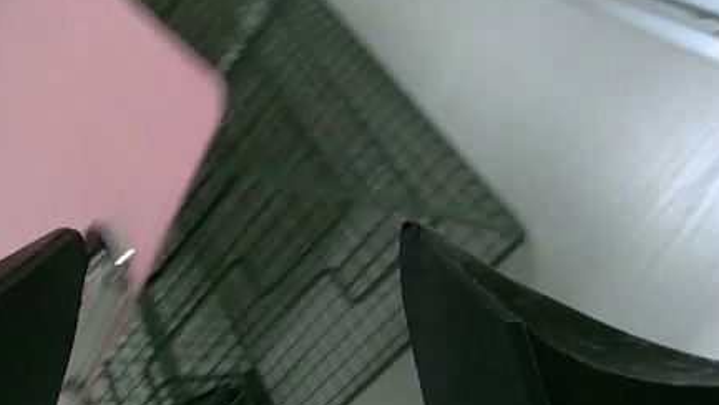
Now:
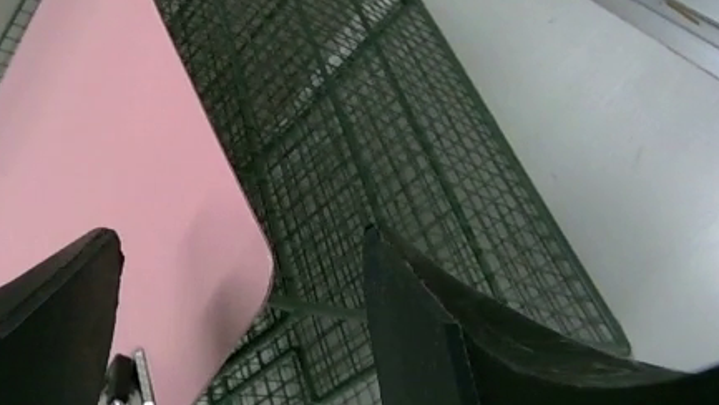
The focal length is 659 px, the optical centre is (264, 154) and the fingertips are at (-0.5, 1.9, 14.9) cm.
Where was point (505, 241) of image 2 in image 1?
[417, 169]
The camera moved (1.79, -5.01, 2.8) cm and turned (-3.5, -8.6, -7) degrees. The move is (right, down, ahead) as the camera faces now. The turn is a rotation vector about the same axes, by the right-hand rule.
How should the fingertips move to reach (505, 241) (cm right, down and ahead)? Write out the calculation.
In image 1: (417, 169)
Lens distortion: small
Corrected for the turn = (417, 169) rotated by (3.5, 8.6, 7) degrees = (525, 154)
Shift in y = 154 - 241 = -87 px
Pixels from centre = 154 - 154 = 0 px
Depth = (focal length * move down - pixels from centre * move ahead) / shift = (659 * (-5.01) - 0 * 2.8) / (-87) = (-3301.59 - 0) / (-87) = -3301.59 / (-87) = 37.9 cm
Right of the camera = (x - centre x) * depth / focal length = (505 - 264) * 37.9 / 659 = 13.9 cm
Down from the camera = (y - centre y) * depth / focal length = (241 - 154) * 37.9 / 659 = 5.0 cm
From the fingertips = (right, down, depth) - fingertips = (13.9, 5.0, 37.9) - (-0.5, 1.9, 14.9) = (14.4, 3.1, 23.0) cm
Is that point where the fingertips would close? no
